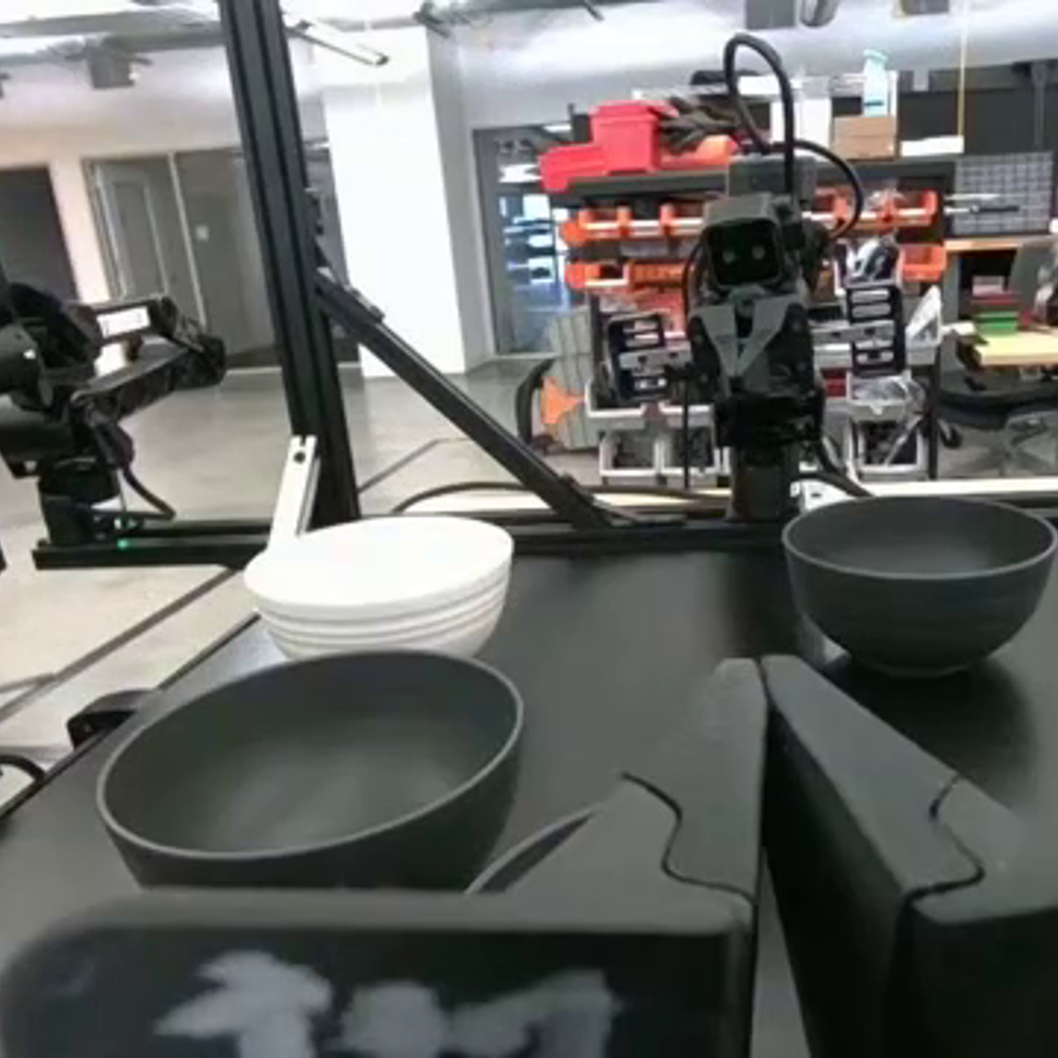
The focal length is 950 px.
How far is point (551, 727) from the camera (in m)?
0.515
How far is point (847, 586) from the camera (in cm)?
50.0
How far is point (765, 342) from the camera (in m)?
0.556
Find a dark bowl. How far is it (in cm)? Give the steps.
Pixel: (936, 589)
Opposite edges: (792, 586), (1044, 586)
Size in pixels = 1044 - 792 = 252 px
Actual size ~ 13.2 cm
Depth = focal length * actual size / size in pixels = 950 * 13.2 / 252 = 49.8 cm
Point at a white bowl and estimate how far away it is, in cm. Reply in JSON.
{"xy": [380, 568], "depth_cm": 58.8}
